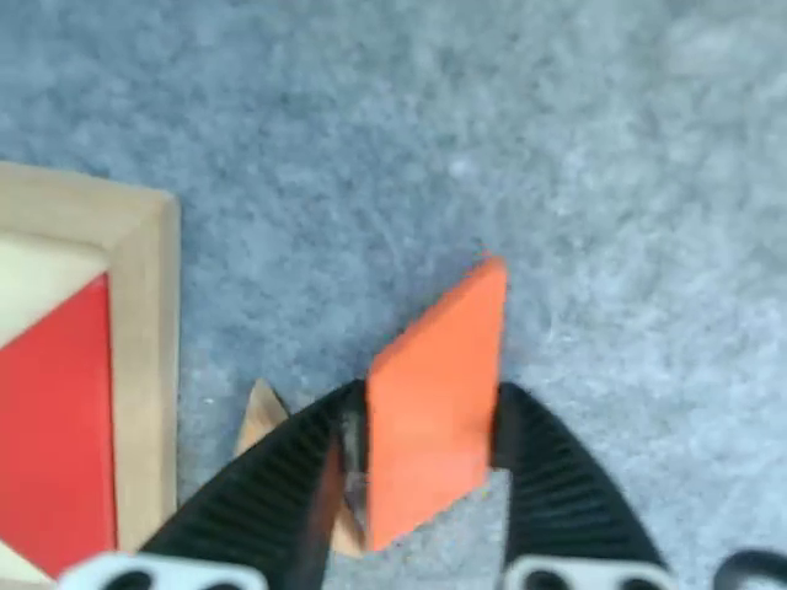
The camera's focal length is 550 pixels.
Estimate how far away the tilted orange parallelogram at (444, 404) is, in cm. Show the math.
Physical size ≈ 2.5 cm
Opposite edges: (366, 397), (493, 409)
Apparent size = √((493 - 366)² + (409 - 397)²) = 128 px
Depth = focal length · physical size / apparent size = 550 · 2.5 / 128 = 10.7 cm
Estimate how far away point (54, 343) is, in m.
0.11
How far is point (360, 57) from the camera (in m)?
0.09
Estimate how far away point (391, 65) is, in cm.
9.2
